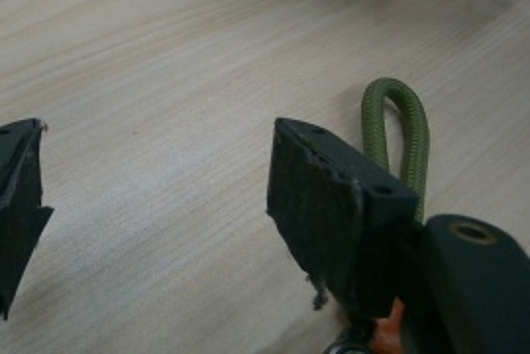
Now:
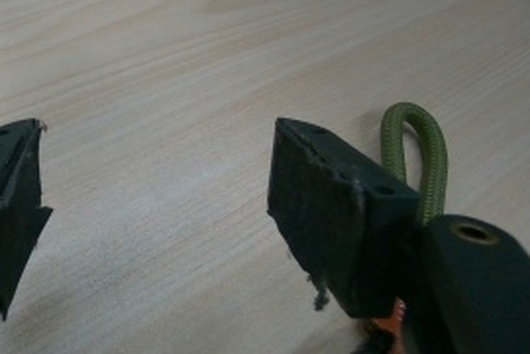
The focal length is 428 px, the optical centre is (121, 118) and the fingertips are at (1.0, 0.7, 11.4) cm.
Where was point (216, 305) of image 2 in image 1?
[193, 300]
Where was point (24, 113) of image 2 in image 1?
out of view
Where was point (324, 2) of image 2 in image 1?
out of view
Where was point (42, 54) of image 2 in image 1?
[7, 39]
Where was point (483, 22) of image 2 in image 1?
out of view
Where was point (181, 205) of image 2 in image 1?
[156, 195]
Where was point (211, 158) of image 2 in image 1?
[187, 143]
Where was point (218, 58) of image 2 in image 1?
[193, 37]
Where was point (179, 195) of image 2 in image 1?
[154, 185]
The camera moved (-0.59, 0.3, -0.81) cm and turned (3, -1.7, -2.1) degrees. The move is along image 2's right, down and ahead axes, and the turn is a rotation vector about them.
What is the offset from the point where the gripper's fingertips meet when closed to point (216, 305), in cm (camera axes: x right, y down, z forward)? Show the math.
Same point in image 1: (193, 300)
Lens distortion: small
With the camera's turn undone = (193, 300) rotated by (-3, 1.7, 2.1) degrees = (201, 331)
Disparity in y = 331 - 305 = 26 px
Pixels from centre = 331 - 118 = 213 px
Depth = (focal length * move down - pixels from centre * move ahead) / disparity = (428 * 0.3 - 213 * (-0.81)) / 26 = (128.4 - (-172.53)) / 26 = 300.93 / 26 = 11.6 cm
Right of the camera = (x - centre x) * depth / focal length = (216 - 121) * 11.6 / 428 = 2.6 cm
Down from the camera = (y - centre y) * depth / focal length = (305 - 118) * 11.6 / 428 = 5.1 cm
Offset = (right, down, depth) - fingertips = (2.6, 5.1, 11.6) - (1.0, 0.7, 11.4) = (1.6, 4.4, 0.2) cm
If I closed now, would that point be between the fingertips? no
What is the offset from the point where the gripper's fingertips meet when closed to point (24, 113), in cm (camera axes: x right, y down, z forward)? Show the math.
Same point in image 1: out of view, so can't triangulate
Estimated depth: about 16.1 cm
Right of the camera = (x - centre x) * depth / focal length = (24 - 121) * 16.1 / 428 = -3.6 cm
Down from the camera = (y - centre y) * depth / focal length = (113 - 118) * 16.1 / 428 = -0.2 cm
Offset = (right, down, depth) - fingertips = (-3.6, -0.2, 16.1) - (1.0, 0.7, 11.4) = (-4.6, -0.9, 4.7) cm
If I closed now, would that point be between the fingertips? no
